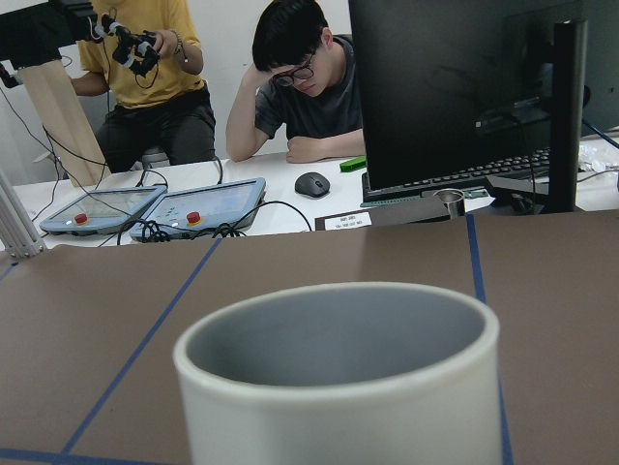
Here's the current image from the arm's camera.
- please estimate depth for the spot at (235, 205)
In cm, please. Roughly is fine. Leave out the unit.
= 105
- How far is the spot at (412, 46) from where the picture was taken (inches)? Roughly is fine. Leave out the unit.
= 24
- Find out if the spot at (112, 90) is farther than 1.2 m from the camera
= yes
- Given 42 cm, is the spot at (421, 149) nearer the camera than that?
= no
